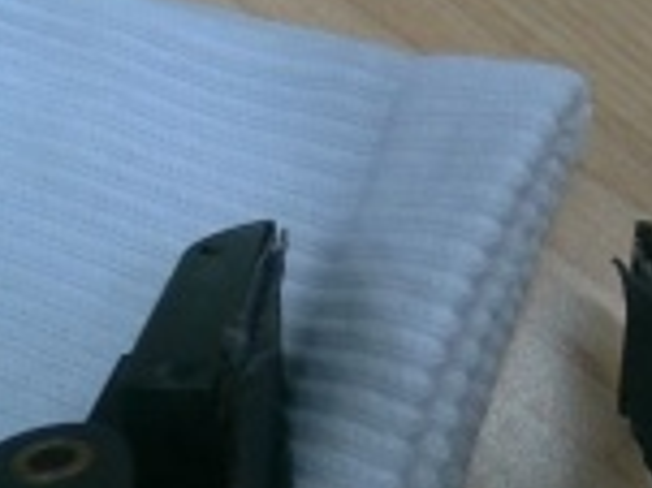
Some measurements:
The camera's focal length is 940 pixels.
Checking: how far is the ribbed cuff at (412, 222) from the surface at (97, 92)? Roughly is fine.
about 5 cm

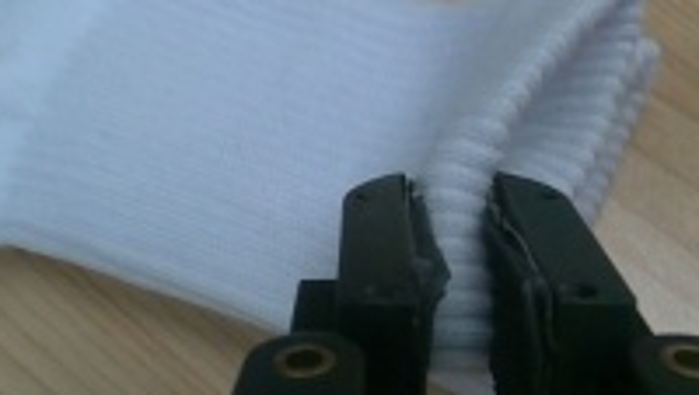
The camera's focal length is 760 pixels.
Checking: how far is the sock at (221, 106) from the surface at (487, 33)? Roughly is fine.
about 5 cm

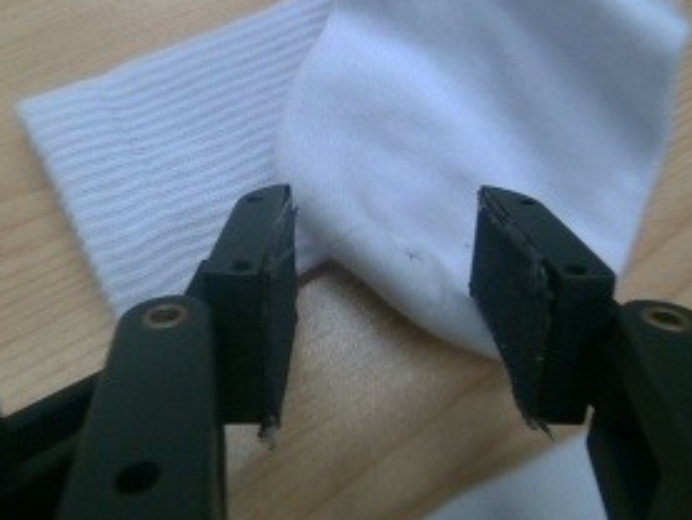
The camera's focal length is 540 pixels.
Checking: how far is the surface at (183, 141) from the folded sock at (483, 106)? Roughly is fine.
about 7 cm

